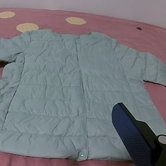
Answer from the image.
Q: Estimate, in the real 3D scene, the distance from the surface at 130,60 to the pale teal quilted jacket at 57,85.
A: around 322 mm
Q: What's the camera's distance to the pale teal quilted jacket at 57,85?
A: around 442 mm
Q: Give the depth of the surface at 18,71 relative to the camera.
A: around 450 mm
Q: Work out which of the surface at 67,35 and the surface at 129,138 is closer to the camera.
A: the surface at 129,138
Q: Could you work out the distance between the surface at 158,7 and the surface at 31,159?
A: around 1073 mm
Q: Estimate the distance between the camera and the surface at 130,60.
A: around 617 mm
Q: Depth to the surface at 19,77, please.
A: around 433 mm
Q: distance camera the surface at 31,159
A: around 290 mm
